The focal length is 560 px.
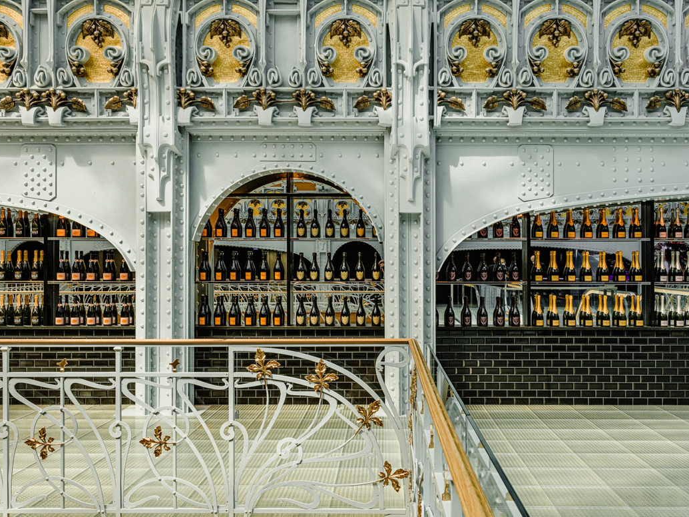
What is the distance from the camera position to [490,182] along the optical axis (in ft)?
17.7

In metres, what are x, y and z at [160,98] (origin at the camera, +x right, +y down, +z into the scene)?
(-1.70, -1.47, 5.16)

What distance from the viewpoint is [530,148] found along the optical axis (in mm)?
5395

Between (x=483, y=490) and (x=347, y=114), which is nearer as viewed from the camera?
(x=483, y=490)

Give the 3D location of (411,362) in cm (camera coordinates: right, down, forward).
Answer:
(39, 61, 326)

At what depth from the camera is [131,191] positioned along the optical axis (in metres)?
5.47

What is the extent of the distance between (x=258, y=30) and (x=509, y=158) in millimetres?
2689

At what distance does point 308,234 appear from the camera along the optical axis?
6251 millimetres

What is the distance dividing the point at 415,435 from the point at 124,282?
4.02m

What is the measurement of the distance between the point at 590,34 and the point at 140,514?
547 centimetres

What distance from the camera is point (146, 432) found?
3.31 m

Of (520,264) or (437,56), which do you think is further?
(520,264)

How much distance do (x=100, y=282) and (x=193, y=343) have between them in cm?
300

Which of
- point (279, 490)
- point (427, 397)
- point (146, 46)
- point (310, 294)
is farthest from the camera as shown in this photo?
point (310, 294)

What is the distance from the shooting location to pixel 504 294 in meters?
6.07

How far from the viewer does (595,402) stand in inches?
225

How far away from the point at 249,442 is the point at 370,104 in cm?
322

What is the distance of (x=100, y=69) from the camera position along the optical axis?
211 inches

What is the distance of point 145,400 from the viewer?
5.20 m

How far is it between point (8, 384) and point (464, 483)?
117 inches

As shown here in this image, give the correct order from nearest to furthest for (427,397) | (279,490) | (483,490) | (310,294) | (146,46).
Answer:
(483,490), (427,397), (279,490), (146,46), (310,294)

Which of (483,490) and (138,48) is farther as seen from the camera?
(138,48)

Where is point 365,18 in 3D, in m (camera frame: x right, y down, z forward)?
(0.20, -2.27, 5.29)
